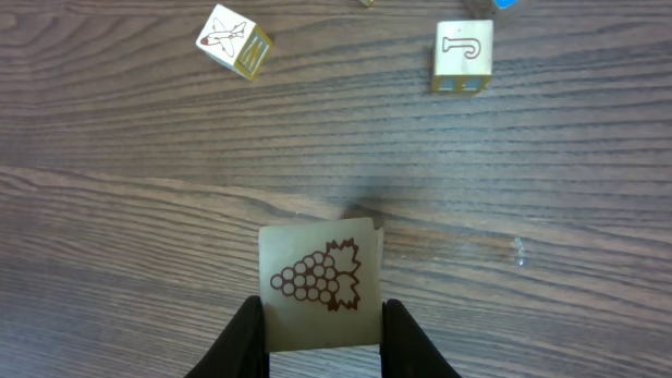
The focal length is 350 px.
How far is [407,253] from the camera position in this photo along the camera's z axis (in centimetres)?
21.8

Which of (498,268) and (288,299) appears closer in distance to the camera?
(288,299)

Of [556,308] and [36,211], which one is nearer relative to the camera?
[556,308]

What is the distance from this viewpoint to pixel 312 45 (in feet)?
0.776

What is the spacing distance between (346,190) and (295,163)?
0.126 ft

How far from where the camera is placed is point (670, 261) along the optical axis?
0.629 ft

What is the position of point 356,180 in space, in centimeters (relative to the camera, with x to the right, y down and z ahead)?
(1.3, -0.6, 22.6)

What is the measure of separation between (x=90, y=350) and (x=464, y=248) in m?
0.275

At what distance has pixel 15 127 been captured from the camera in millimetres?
280

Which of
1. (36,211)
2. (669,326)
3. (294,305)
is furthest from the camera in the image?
(36,211)

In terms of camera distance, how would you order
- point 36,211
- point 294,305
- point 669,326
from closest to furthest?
point 294,305 → point 669,326 → point 36,211

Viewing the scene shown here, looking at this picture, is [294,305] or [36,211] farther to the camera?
[36,211]

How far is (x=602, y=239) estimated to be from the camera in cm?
19.8

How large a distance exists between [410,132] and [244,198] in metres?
0.118

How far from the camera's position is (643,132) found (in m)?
0.197

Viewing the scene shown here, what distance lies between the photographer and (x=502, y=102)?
0.211 m

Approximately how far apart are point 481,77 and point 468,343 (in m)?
0.154

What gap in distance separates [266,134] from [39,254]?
0.671 ft

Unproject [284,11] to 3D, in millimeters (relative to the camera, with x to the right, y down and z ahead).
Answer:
(-35, -122, 241)

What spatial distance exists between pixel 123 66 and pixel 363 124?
18.8 cm

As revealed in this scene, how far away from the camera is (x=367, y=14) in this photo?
230 mm

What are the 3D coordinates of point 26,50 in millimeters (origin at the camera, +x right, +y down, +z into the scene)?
(-248, -111, 282)

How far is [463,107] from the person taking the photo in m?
0.216
